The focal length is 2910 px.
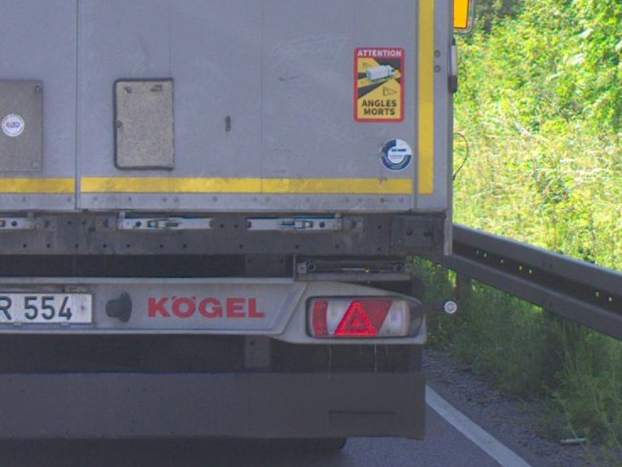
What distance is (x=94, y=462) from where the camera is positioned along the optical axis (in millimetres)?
12429

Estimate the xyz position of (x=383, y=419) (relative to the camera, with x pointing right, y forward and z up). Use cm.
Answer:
(25, 984, -62)

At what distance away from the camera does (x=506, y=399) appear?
51.3ft

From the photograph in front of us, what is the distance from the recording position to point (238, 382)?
10.9 metres

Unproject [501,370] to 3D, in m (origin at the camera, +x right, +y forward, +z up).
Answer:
(1.10, 16.99, -0.79)

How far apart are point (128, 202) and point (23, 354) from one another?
142 cm

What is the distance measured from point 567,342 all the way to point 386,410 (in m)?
5.45

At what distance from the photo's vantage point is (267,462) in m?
12.6

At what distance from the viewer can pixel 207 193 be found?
9646mm

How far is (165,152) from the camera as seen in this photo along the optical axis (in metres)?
9.84

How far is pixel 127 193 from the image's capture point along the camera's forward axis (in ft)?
31.6

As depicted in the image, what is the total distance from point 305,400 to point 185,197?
795 millimetres

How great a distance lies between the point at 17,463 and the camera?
12.3 metres

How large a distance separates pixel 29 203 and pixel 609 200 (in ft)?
60.2

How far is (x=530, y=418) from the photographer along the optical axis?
48.4ft

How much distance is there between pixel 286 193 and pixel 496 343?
8.71 meters

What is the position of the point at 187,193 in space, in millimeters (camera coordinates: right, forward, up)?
(-409, 9634, 133)

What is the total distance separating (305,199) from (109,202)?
0.66m
